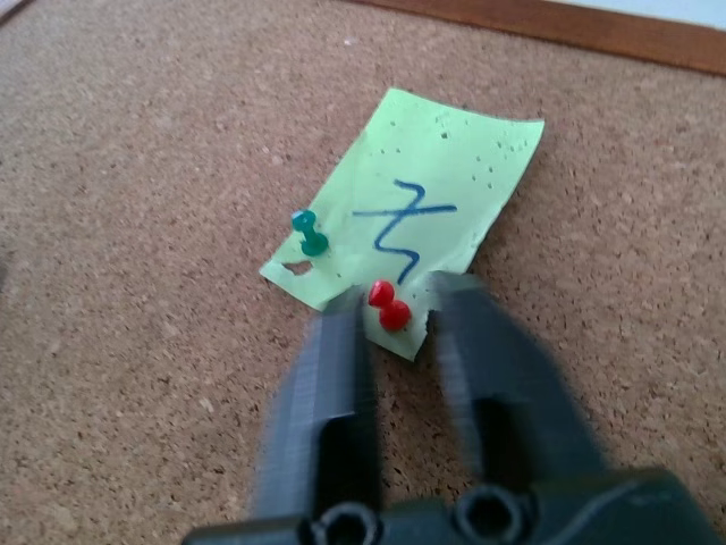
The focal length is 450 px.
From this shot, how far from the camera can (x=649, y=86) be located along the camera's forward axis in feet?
0.473

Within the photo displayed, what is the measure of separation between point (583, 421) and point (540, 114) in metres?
0.114

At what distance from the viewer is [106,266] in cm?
14.3

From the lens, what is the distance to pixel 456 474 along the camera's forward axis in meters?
0.101

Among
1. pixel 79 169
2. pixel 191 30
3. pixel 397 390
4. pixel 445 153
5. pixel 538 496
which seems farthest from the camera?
pixel 191 30

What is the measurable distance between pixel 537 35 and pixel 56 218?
183 millimetres

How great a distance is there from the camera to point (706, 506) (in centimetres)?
9.1

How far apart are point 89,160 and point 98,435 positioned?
10.5 centimetres

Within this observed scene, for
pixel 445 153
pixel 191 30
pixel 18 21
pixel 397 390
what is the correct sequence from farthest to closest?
pixel 18 21 > pixel 191 30 > pixel 445 153 > pixel 397 390

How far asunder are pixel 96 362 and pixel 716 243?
0.175 metres

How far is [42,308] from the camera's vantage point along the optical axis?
13.9 centimetres

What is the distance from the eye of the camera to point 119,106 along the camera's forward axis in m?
0.180

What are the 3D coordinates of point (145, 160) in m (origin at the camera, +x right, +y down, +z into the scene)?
(-0.078, -0.041, 0.163)

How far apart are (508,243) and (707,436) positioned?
0.063 metres

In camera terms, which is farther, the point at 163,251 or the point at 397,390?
the point at 163,251

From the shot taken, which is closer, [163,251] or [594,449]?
[594,449]

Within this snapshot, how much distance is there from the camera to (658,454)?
98 millimetres

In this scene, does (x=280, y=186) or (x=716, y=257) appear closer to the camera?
(x=716, y=257)

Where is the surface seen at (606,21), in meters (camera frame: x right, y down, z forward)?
(0.087, -0.088, 0.155)

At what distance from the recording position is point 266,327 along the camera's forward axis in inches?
4.93

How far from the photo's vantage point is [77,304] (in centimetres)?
13.8

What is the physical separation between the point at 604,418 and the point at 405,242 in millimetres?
66

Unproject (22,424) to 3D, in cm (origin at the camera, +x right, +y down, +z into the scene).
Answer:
(-9.3, 4.2, 12.2)
